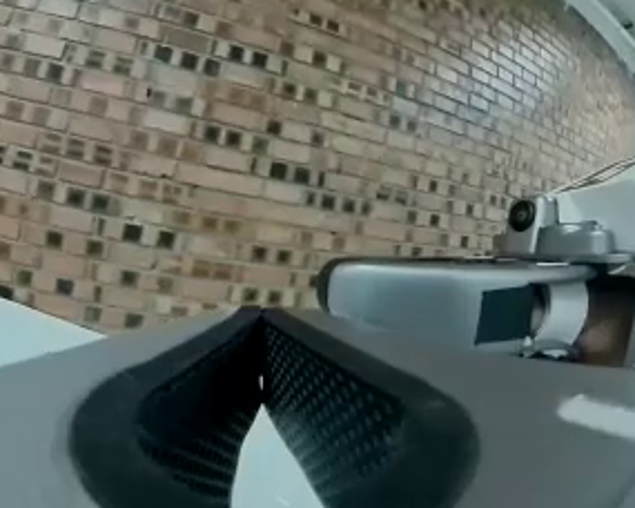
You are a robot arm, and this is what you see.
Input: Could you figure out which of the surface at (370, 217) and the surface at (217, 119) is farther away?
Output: the surface at (370, 217)
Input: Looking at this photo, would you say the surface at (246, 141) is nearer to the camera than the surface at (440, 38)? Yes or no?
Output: yes
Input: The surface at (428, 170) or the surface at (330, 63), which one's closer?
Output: the surface at (330, 63)
